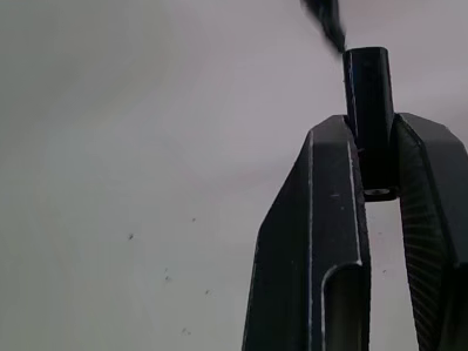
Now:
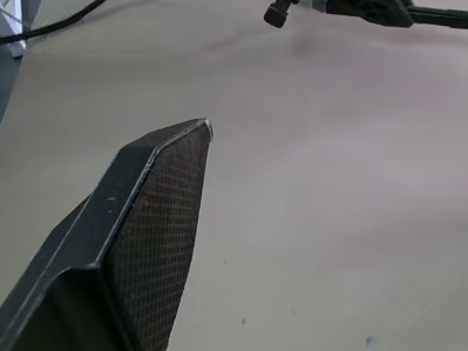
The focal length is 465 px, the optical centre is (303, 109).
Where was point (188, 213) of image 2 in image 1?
on the gripper
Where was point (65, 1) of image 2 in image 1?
out of view
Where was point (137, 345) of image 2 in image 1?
on the gripper
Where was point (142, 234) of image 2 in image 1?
on the gripper
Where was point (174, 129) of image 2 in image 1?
on the gripper
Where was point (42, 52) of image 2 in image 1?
out of view
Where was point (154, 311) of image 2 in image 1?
on the gripper
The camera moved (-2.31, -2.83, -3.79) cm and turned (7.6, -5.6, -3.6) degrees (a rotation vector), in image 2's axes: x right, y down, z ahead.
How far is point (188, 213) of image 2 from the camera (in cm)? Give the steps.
Same point in image 1: it moves with the camera, so can't triangulate
Depth by eye ≈ 8.7 cm
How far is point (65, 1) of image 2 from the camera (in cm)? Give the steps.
Same point in image 1: out of view, so can't triangulate
Depth by eye ≈ 36.0 cm
